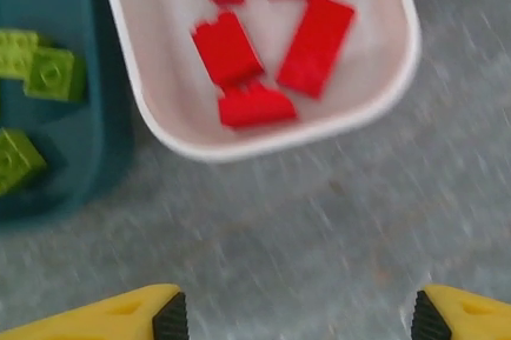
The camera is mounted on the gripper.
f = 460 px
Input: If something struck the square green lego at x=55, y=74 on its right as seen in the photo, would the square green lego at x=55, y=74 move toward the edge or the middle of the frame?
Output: The edge.
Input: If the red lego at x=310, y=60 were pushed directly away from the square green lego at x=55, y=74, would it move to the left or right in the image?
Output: Right.
